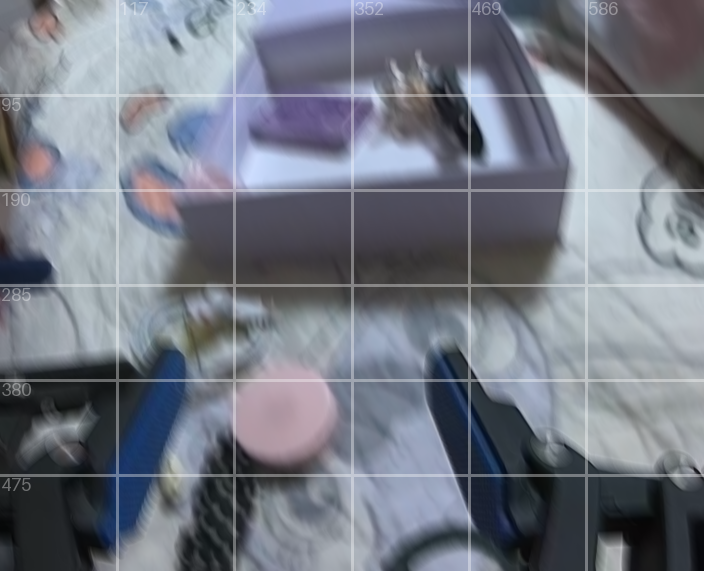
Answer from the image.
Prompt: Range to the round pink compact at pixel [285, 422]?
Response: Close to 21.3 cm.

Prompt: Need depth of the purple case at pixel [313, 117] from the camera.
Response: The purple case at pixel [313, 117] sits about 34.9 cm away.

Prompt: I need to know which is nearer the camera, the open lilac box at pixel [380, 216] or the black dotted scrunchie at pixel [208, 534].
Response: I'd say the black dotted scrunchie.

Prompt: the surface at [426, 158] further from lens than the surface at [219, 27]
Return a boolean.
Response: false

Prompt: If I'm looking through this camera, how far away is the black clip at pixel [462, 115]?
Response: Depth: 28.9 cm.

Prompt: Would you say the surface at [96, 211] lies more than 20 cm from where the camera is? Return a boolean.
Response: true

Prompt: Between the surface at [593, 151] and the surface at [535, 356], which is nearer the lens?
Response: The surface at [535, 356], by the look of it.

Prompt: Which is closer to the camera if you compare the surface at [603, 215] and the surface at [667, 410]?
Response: Pretty sure it's the surface at [667, 410].

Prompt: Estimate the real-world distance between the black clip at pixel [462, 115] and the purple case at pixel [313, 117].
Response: Straight line: 12.0 cm.

